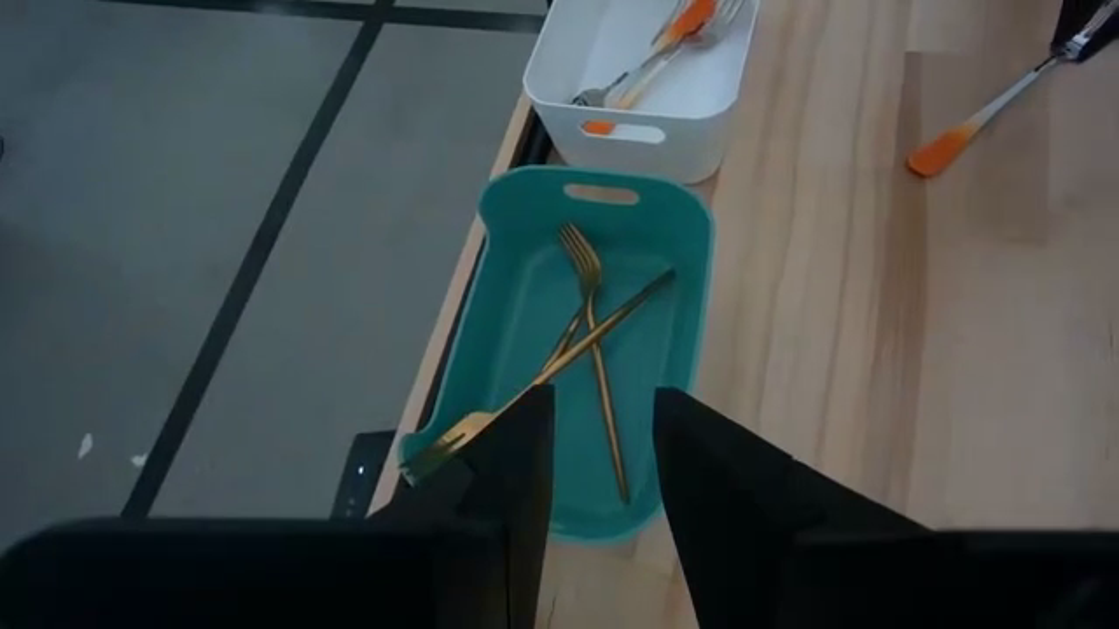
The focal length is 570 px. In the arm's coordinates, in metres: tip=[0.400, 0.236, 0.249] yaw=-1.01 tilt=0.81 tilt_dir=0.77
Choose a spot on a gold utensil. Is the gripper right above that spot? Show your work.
Gold utensil: pixel (581, 252)
Spot straight below the gripper: (677, 531)
Gap right in the image ~ -0.049 m
Gap up in the image ~ 0.183 m
Image right, in the arm's axes = (cos(yaw), sin(yaw)) = (cos(-1.01), sin(-1.01)) = (0.532, -0.847)
Image up, in the arm's axes = (-sin(yaw), cos(yaw)) = (0.847, 0.532)
Move = gap right * image right + gap up * image up = -0.049 * (0.532, -0.847) + 0.183 * (0.847, 0.532) = (0.129, 0.139) m
Target = tip + move = (0.400, 0.236) + (0.129, 0.139) = (0.529, 0.375) m
Distance to move = sqrt(0.129**2 + 0.139**2) = 0.190 m
Lined up (within 0.02 m)? 0.190 >= 0.02, so no
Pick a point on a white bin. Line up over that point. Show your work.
White bin: pixel (667, 142)
Spot straight below the gripper: (677, 531)
Gap right in the image ~ 0.017 m
Gap up in the image ~ 0.226 m
Image right, in the arm's axes = (cos(yaw), sin(yaw)) = (cos(-1.01), sin(-1.01)) = (0.532, -0.847)
Image up, in the arm's axes = (-sin(yaw), cos(yaw)) = (0.847, 0.532)
Move = gap right * image right + gap up * image up = 0.017 * (0.532, -0.847) + 0.226 * (0.847, 0.532) = (0.200, 0.106) m
Target = tip + move = (0.400, 0.236) + (0.200, 0.106) = (0.600, 0.342) m
Distance to move = sqrt(0.200**2 + 0.106**2) = 0.226 m
Lined up to begin with (within 0.02 m)? 0.226 >= 0.02, so no
